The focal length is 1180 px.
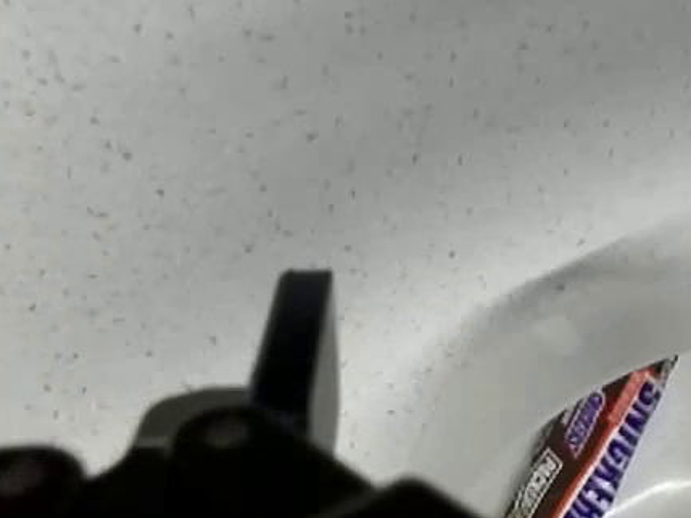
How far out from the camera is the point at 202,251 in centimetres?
39.5

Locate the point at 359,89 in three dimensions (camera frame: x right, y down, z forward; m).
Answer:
(0.005, -0.055, 0.380)

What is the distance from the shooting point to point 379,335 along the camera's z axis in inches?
16.99

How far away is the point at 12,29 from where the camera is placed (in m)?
0.338

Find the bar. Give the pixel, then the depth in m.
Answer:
(591, 464), 0.472 m

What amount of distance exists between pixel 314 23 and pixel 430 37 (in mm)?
40

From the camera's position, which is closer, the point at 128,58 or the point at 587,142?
the point at 128,58

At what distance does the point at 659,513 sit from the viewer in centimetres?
51.0

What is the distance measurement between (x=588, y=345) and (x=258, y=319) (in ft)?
0.401

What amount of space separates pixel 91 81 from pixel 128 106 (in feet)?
0.045

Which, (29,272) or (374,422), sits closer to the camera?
(29,272)

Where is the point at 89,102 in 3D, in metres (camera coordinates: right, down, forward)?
(-0.076, -0.047, 0.356)

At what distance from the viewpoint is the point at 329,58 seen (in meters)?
0.371

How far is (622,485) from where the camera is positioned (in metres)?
0.497

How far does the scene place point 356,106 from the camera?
15.04 inches

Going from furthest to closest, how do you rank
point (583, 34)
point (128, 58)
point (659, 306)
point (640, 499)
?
point (640, 499) > point (659, 306) > point (583, 34) > point (128, 58)

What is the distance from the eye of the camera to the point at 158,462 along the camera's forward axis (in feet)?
0.394

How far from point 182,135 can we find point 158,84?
0.064 feet
